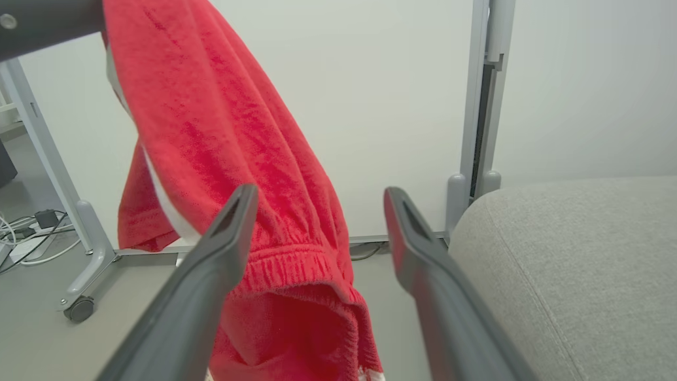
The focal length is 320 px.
### distance from camera to the surface at (628, 279)? Report lengths in cm. Reply in plain English.
It's about 29.5 centimetres away.

### Estimate the true distance between the surface at (628, 279) and the surface at (567, 103). Report lengths in cm. Reply in plain English.
My estimate is 50.8 centimetres.

### Does the surface at (95, 20) fall at a range of less than 6 centimetres from the camera? (Y/N)
N

### What depth would a depth sensor at the camera report for the surface at (543, 102)? Report lengths in cm. Reply in plain English.
Maybe 67.0 centimetres.

### Tell me whether the surface at (543, 226) is closer to the camera than the surface at (296, 25). (Y/N)
Y

